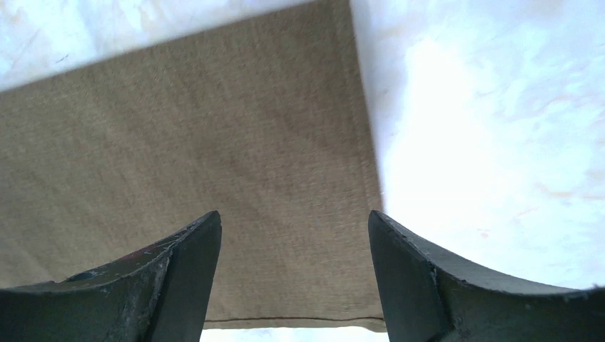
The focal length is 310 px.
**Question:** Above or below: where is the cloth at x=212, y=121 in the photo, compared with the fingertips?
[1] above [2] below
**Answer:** 1

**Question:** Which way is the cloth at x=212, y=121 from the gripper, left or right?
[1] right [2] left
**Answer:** 2

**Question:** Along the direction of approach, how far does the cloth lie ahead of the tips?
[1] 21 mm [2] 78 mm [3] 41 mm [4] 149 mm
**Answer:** 2

